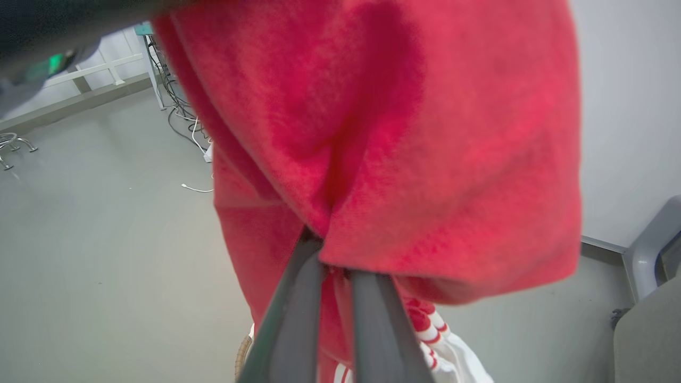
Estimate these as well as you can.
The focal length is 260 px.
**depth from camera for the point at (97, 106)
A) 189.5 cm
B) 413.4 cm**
A) 189.5 cm

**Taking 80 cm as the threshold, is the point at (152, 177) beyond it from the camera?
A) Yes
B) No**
A) Yes

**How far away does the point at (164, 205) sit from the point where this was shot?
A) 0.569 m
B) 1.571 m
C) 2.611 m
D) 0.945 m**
D) 0.945 m

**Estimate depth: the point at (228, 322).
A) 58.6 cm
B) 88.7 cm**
A) 58.6 cm

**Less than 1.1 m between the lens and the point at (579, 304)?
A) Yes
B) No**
A) Yes

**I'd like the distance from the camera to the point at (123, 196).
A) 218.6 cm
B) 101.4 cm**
B) 101.4 cm

